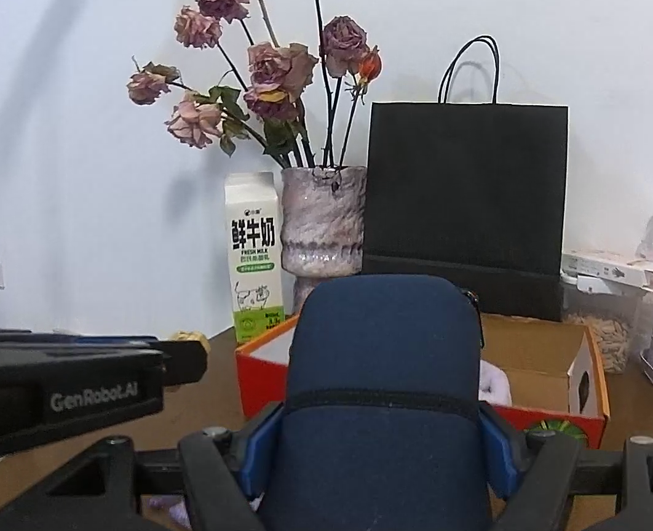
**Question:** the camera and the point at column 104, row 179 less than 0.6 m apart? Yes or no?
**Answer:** No

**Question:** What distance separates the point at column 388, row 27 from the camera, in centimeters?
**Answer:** 63.9 cm

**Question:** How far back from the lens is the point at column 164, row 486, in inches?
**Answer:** 3.4 in

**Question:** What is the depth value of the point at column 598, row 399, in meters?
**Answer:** 0.311 m

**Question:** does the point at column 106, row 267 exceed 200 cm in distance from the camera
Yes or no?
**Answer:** No

